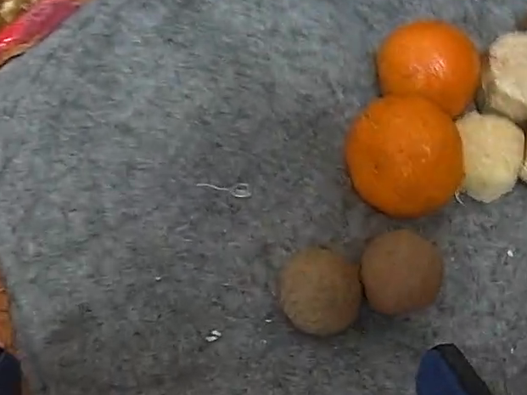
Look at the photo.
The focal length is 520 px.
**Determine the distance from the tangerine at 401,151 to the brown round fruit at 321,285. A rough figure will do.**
4 cm

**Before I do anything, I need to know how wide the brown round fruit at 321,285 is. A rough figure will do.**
2 cm

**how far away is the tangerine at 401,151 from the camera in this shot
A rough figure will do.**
14 cm

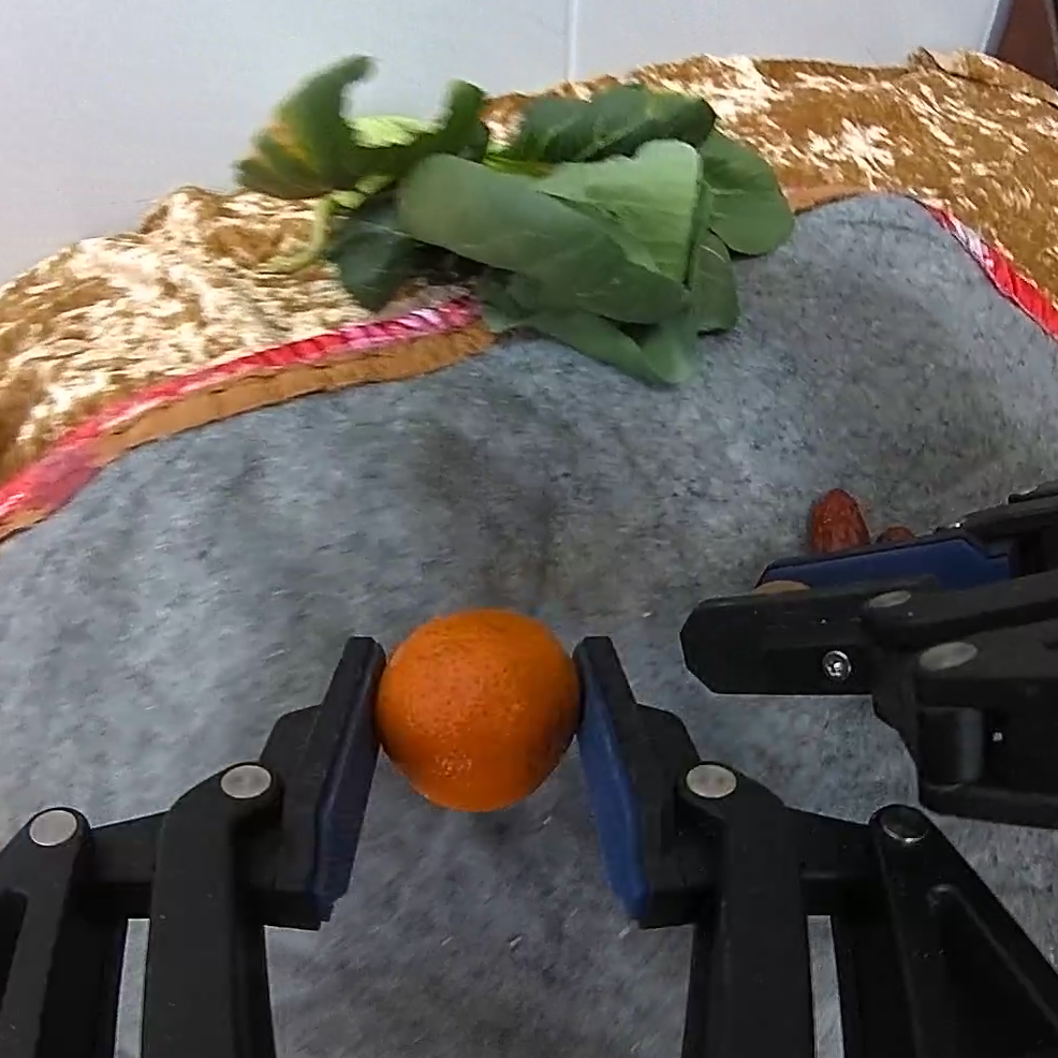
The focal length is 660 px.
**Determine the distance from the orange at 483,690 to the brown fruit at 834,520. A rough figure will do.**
11 cm

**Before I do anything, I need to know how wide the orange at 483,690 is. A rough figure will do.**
3 cm

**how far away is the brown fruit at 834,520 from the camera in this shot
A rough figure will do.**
15 cm

